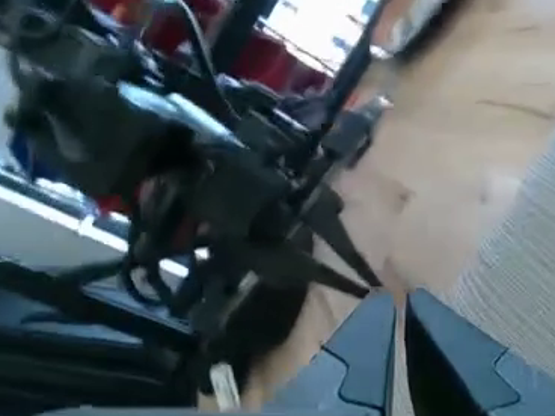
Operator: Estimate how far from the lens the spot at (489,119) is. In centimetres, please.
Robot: It's about 34.5 centimetres away.
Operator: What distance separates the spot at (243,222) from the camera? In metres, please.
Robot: 0.336 metres, roughly.
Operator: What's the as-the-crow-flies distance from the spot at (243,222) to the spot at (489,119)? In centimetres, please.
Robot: Roughly 19.4 centimetres in a straight line.
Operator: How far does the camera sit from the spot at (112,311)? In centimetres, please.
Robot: About 78.4 centimetres from the camera.
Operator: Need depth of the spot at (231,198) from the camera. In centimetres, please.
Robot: I'd say 33.3 centimetres.
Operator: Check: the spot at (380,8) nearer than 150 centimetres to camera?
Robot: Yes
